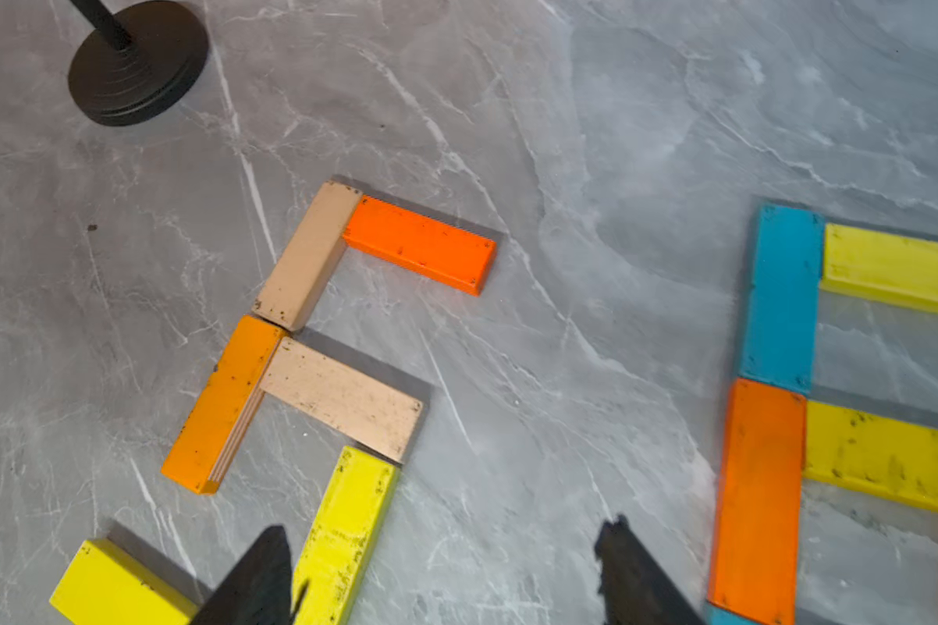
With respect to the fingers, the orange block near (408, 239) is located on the left.
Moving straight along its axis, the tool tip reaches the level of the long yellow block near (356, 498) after 11.4 cm.
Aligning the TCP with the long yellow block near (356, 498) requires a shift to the left.
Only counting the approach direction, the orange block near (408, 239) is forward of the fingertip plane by 21.5 cm.
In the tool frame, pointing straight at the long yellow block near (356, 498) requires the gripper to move down.
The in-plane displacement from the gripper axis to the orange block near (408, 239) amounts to 2.5 cm to the left and 4.0 cm down.
